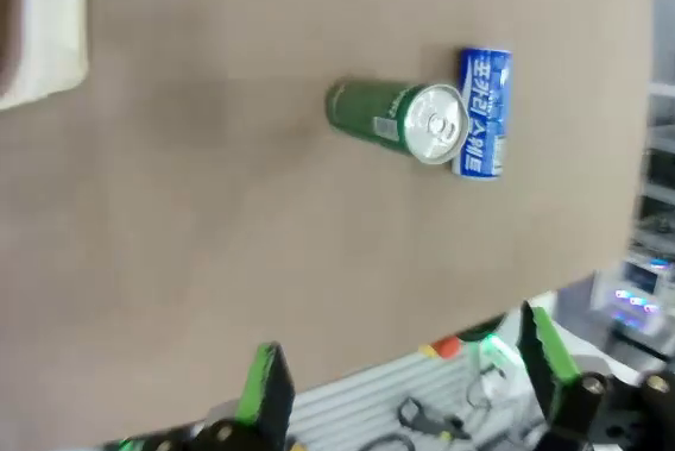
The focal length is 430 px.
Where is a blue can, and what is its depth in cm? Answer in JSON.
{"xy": [484, 68], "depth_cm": 39.1}
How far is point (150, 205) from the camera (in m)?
0.311
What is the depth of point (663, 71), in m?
2.315
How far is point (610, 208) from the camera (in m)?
0.653
